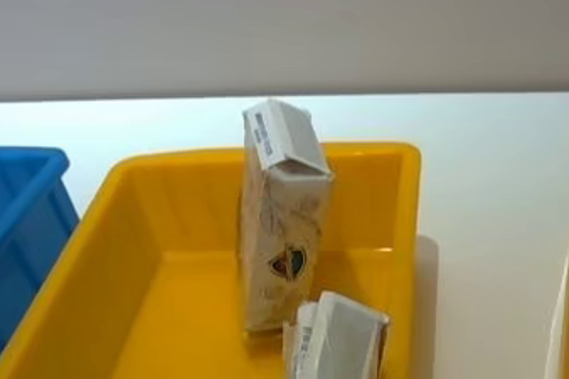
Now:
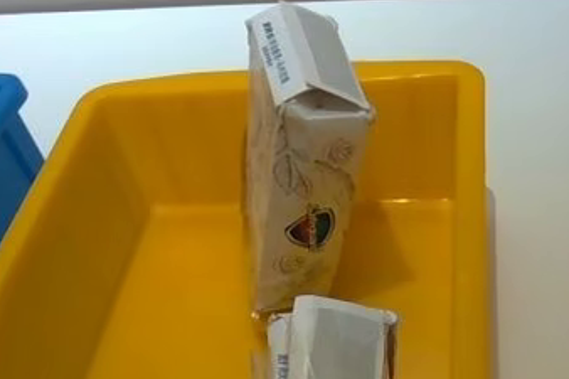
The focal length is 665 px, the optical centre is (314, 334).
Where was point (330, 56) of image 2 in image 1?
[304, 137]
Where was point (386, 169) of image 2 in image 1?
[350, 224]
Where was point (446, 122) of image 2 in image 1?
[395, 187]
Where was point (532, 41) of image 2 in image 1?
[474, 129]
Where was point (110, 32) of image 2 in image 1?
[130, 117]
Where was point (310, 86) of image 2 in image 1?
[287, 157]
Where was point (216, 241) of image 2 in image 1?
[215, 280]
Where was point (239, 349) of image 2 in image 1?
[231, 361]
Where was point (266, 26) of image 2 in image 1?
[258, 115]
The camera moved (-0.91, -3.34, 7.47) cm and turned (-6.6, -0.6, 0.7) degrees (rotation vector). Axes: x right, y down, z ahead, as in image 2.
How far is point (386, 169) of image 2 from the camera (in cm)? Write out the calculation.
Match in image 1: (350, 224)
Lens distortion: small
Corrected for the turn = (350, 224) rotated by (6.6, 0.6, -0.7) degrees = (356, 143)
Shift in x = 356 - 386 = -30 px
Pixels from centre = 356 - 314 = 42 px
Depth = (focal length * move right - pixels from centre * move ahead) / shift = (665 * (-0.91) - 42 * 7.47) / (-30) = (-605.15 - 313.74) / (-30) = -918.89 / (-30) = 30.6 cm
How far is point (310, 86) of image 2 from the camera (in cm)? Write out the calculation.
Match in image 1: (287, 157)
Lens distortion: small
Corrected for the turn = (287, 157) rotated by (6.6, 0.6, -0.7) degrees = (290, 72)
Shift in x = 290 - 310 = -20 px
Pixels from centre = 290 - 314 = -24 px
Depth = (focal length * move right - pixels from centre * move ahead) / shift = (665 * (-0.91) - (-24) * 7.47) / (-20) = (-605.15 - (-179.28)) / (-20) = -425.87 / (-20) = 21.3 cm
